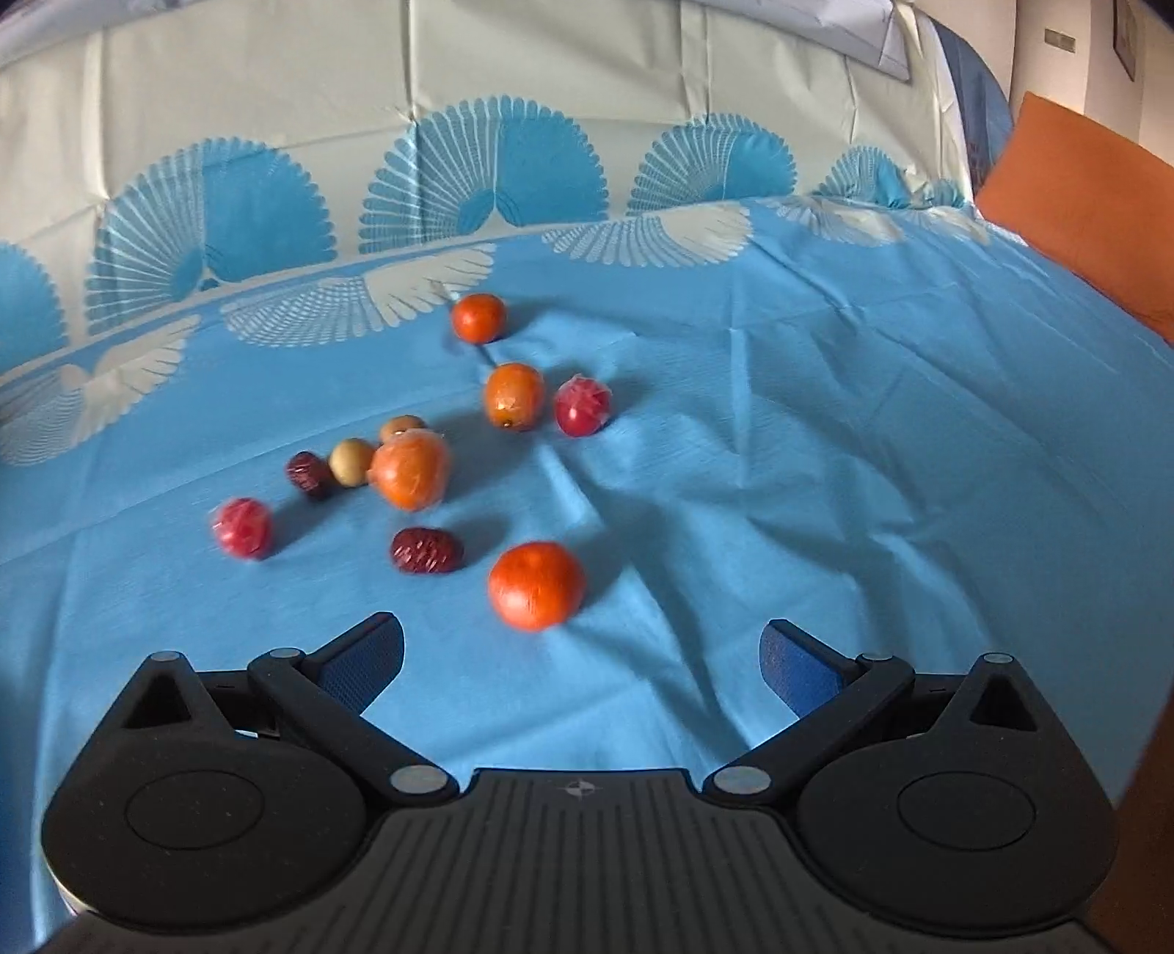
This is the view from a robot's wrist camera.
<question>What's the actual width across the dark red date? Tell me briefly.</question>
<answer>The dark red date has a width of 2.0 cm.</answer>
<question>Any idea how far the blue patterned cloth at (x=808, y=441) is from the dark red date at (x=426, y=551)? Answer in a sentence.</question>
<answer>The distance of the blue patterned cloth from the dark red date is about 21.1 cm.</answer>
